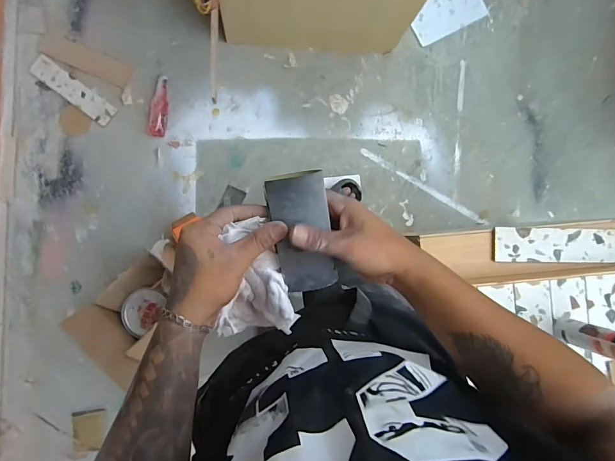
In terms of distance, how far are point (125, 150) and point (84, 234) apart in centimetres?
31.0

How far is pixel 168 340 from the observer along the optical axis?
0.330 m

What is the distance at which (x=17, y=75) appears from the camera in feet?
3.886

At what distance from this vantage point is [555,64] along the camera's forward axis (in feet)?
4.586

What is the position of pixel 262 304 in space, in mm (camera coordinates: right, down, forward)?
(-48, 79, 405)

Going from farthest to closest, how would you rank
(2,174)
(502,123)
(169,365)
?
(502,123) > (2,174) > (169,365)

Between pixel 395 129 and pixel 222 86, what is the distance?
619mm

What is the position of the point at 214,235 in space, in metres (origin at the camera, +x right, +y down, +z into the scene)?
(-0.090, 0.005, 0.364)

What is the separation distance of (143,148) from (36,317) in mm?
656

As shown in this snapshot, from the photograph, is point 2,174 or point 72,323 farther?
point 2,174

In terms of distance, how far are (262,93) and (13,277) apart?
1006 millimetres

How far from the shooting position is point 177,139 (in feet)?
4.148

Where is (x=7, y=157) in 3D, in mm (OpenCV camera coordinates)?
(-946, -229, 1175)

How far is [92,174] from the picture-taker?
1242 mm

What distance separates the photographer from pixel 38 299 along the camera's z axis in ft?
4.012

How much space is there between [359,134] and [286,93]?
29.5cm

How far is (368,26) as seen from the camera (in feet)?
3.382

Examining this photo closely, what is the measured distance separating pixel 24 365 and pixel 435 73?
1.721 meters

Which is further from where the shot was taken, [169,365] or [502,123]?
[502,123]

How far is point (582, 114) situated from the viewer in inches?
54.36

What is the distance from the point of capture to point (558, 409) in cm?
32.8

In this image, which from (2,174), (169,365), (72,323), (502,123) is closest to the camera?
(169,365)

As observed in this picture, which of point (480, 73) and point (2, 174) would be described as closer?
point (2, 174)
